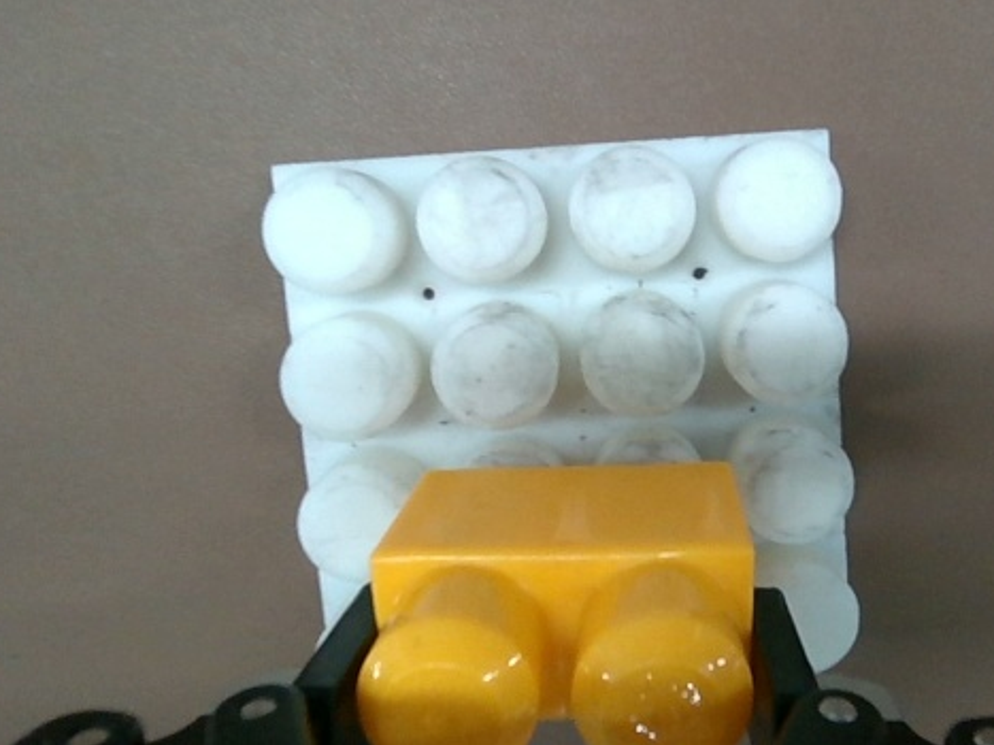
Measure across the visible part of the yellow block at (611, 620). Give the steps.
True span ≈ 5.9 cm
Endpoints: (380, 625), (750, 618)
Apparent span = √((750 - 380)² + (625 - 618)²) = 370 px
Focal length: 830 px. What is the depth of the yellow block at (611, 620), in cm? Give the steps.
Depth = focal length · true span / apparent span = 830 · 5.9 / 370 = 13.2 cm
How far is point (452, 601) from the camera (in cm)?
12.6
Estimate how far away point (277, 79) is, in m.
0.189
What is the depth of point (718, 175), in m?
0.181
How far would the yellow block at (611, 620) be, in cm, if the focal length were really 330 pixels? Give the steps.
Depth = focal length · true span / apparent span = 330 · 5.9 / 370 = 5.3 cm
